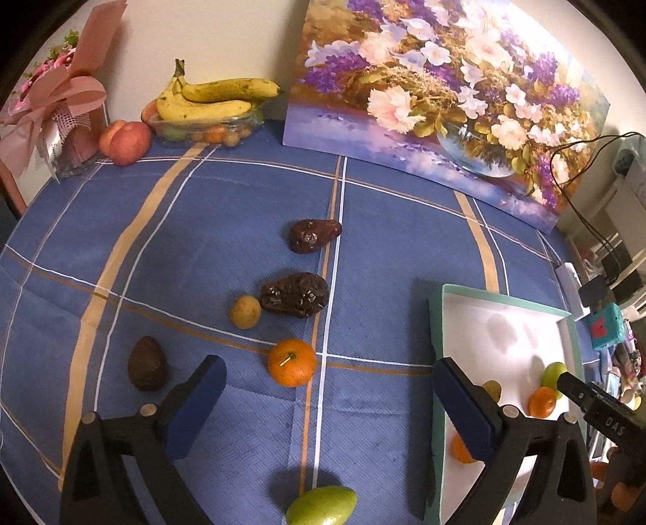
**Does `assert z(the orange seen at (292, 358)) >= z(the flower painting)` pass, with z the distance along the camera's optical axis?
1. no 2. yes**
1.

**Suppose the flower painting stays put and the orange seen at (292, 358) is blown toward it. Would the orange seen at (292, 358) drift to the right in the photo?
1. no 2. yes**
2.

**Suppose the small yellow fruit seen at (245, 310) is moved to where the flower painting now sits. Which way does it go in the image, left or right?
1. right 2. left**
1.

**Measuring in pixels up from the bottom edge of the photo, is the flower painting at a greater height than the small yellow fruit seen at (245, 310)?
1. no 2. yes**
2.

